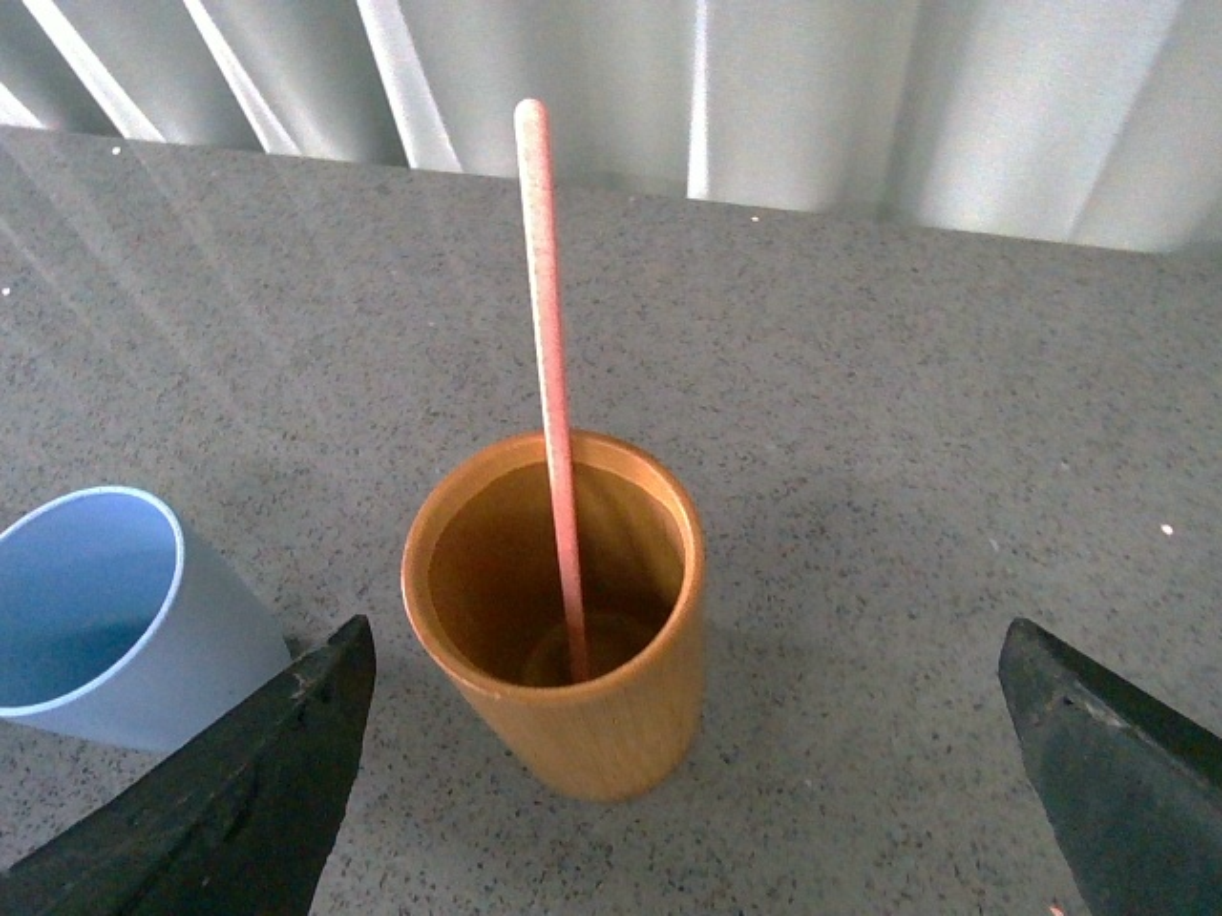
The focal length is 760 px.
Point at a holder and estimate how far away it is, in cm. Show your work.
Pixel: (573, 735)
Edges: (407, 612), (702, 617)
Size in the image = √((702 − 407)² + (617 − 612)²) = 295 px
Real size ≈ 7.7 cm
Distance = focal length × real size / size in the image = 760 × 7.7 / 295 = 19.8 cm
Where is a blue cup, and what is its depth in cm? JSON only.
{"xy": [107, 630], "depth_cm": 29.7}
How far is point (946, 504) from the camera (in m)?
0.34
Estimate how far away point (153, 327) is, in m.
0.47
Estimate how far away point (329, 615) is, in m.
0.35
